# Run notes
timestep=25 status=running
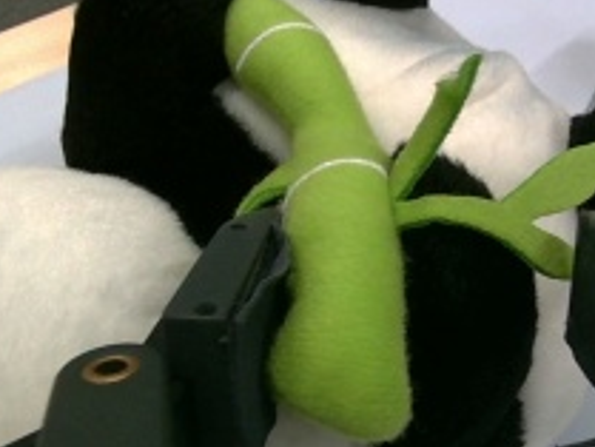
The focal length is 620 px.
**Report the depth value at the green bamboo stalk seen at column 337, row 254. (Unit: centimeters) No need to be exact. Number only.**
8

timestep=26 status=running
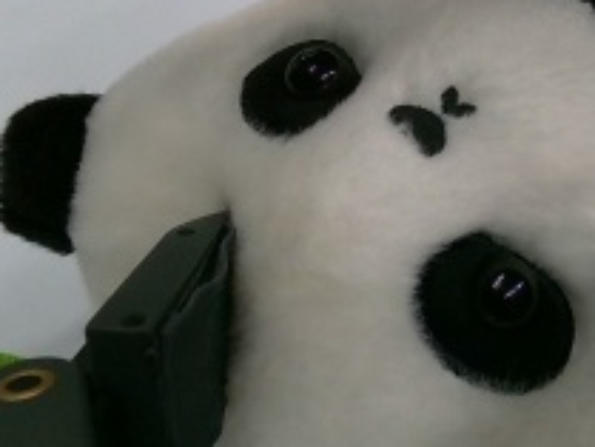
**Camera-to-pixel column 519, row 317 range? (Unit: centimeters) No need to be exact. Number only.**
8

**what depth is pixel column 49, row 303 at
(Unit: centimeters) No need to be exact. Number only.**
18

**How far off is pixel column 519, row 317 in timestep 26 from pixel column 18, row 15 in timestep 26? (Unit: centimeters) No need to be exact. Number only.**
24

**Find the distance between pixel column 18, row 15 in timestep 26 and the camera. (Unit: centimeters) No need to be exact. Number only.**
26

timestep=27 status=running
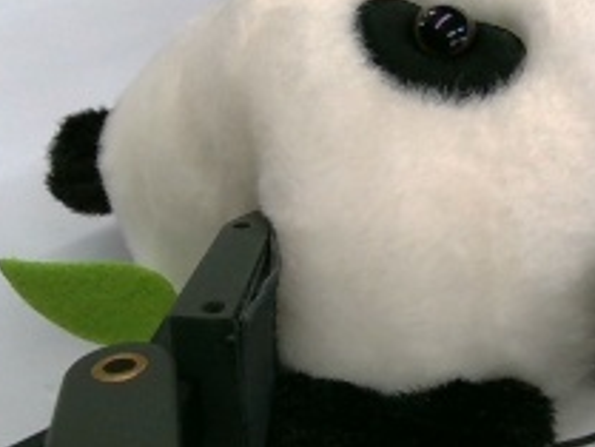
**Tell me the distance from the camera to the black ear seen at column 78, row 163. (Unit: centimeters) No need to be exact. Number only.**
15

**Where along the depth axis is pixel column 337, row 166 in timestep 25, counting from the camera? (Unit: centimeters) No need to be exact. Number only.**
10

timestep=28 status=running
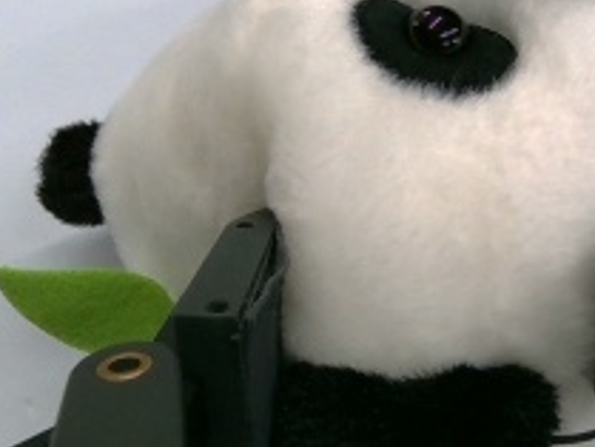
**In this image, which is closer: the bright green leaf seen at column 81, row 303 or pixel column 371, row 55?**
pixel column 371, row 55

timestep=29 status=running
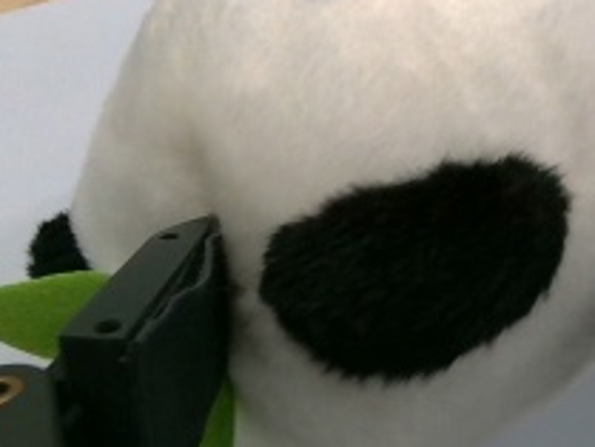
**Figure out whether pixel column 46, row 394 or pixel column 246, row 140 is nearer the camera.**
pixel column 46, row 394

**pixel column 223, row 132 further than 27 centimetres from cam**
no

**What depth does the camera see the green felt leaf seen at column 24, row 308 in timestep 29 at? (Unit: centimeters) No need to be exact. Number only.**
12

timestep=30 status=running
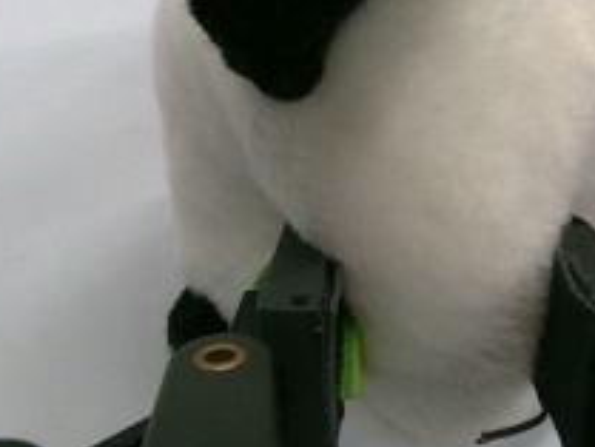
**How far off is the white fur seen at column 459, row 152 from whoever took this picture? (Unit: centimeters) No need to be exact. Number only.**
10

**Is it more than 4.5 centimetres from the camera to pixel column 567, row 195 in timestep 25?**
yes

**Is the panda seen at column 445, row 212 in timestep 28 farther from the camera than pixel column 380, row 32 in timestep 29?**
no

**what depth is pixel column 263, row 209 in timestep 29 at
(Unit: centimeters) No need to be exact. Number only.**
9

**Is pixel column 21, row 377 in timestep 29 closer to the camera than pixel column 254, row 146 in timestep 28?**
yes

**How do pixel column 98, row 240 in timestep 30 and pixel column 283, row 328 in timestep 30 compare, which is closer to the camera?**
pixel column 283, row 328 in timestep 30

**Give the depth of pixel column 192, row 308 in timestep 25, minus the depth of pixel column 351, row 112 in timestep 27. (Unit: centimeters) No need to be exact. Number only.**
-2

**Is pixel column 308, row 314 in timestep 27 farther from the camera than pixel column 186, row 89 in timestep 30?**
no

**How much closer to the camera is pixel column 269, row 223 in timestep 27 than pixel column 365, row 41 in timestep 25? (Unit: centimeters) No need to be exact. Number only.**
6

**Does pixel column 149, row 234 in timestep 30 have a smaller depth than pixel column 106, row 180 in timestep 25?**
no

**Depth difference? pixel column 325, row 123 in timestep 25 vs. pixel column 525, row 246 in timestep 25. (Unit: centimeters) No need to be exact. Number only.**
2

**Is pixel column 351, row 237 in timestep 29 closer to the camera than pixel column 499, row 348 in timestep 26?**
no

